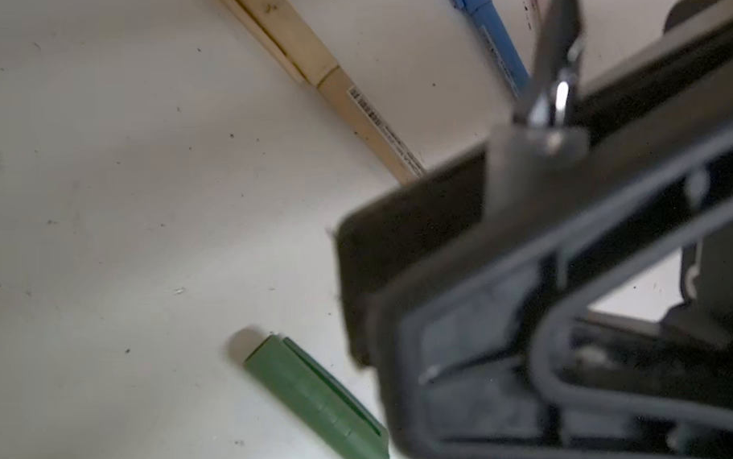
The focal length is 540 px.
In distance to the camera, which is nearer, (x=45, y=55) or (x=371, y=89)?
(x=45, y=55)

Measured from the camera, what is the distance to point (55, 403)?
6.60 inches

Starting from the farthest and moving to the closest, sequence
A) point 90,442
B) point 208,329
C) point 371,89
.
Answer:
point 371,89 → point 208,329 → point 90,442

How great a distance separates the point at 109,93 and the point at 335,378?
109 millimetres

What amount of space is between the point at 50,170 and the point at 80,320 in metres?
0.042

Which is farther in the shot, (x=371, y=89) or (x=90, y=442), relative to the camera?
(x=371, y=89)

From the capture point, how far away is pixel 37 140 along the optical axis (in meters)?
0.187

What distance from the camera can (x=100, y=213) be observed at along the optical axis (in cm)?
18.6

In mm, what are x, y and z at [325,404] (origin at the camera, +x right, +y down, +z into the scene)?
(-12, 55, 183)

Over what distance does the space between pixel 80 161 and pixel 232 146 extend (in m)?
0.043

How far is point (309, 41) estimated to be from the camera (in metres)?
0.223

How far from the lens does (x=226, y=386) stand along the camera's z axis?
0.184 meters

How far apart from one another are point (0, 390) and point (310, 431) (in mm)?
80

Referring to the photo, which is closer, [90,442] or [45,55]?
[90,442]

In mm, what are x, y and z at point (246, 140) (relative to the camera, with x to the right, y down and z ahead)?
(-38, -28, 212)

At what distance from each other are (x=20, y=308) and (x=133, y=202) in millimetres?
40

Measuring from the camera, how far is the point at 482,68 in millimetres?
273

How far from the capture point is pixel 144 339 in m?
0.180

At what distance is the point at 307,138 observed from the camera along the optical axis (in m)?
0.221

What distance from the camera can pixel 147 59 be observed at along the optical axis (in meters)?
0.206

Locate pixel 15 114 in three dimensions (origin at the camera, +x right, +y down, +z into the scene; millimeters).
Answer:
(-93, -28, 187)

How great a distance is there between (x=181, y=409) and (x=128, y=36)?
0.113m

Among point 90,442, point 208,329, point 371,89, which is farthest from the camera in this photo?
point 371,89
